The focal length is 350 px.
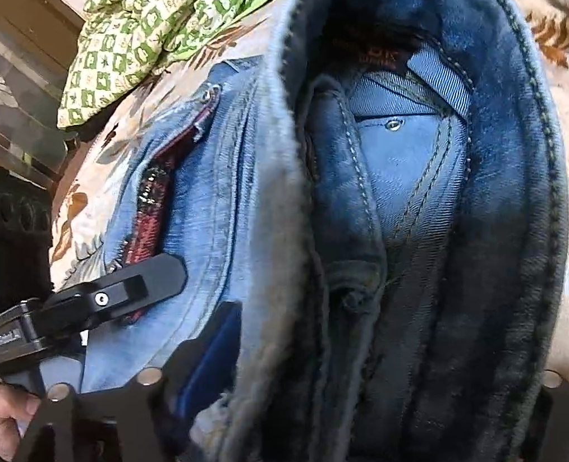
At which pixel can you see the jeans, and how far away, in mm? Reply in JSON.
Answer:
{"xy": [425, 167], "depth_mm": 128}

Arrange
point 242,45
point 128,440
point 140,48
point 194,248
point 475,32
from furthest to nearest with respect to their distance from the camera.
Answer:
1. point 140,48
2. point 242,45
3. point 194,248
4. point 475,32
5. point 128,440

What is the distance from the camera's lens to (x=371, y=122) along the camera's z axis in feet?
0.474

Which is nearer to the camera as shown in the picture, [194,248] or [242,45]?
[194,248]

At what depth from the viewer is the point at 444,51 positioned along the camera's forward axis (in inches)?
4.28

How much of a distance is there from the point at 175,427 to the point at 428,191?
11.7cm

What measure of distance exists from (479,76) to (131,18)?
698 mm

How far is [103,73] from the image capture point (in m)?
0.562

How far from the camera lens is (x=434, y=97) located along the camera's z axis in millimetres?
127

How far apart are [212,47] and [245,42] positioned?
7.5 centimetres

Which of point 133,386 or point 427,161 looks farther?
point 427,161

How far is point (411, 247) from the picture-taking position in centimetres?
12.1

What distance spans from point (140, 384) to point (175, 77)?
1.604 ft

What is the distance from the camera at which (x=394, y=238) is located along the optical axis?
0.412 feet

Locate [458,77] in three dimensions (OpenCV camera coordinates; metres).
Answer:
(0.065, -0.060, 0.111)

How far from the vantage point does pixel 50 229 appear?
0.583 metres

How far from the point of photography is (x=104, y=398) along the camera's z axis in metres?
0.069

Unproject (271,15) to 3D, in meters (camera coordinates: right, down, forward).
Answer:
(-0.028, -0.279, 0.388)
